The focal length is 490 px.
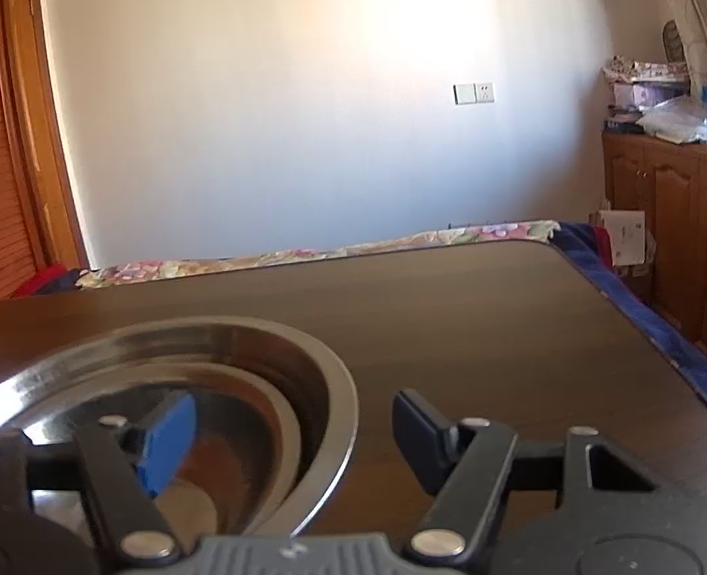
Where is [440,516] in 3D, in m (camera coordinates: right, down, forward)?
(0.013, 0.032, 0.063)

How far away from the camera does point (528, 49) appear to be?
1.81 m

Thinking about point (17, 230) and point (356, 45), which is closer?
point (17, 230)

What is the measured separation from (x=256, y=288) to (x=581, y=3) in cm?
209.7

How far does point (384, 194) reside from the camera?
2064mm

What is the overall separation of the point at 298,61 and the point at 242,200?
66.0cm

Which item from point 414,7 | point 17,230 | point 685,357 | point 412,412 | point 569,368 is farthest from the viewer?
point 414,7

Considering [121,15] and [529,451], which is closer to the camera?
[529,451]

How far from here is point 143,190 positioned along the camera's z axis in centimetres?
211.6

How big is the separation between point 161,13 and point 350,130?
102.1 centimetres

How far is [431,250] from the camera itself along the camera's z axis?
44.7 centimetres

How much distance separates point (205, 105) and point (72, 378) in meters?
2.05

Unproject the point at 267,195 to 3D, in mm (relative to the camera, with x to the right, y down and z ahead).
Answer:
(-370, -401, 2095)

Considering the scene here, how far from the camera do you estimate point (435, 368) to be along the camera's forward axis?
0.844ft

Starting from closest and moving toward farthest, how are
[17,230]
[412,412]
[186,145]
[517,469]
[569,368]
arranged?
[517,469] → [412,412] → [569,368] → [17,230] → [186,145]

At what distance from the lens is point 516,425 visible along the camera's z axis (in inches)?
7.99

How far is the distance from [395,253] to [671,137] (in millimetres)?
1445

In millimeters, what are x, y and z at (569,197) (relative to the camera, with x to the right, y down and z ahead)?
(962, -391, 2006)

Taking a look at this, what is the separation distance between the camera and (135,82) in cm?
194.9

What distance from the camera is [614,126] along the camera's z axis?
177.5cm

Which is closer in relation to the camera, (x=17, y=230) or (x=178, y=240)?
(x=17, y=230)

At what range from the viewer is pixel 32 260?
3.935ft

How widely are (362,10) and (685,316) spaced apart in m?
1.69
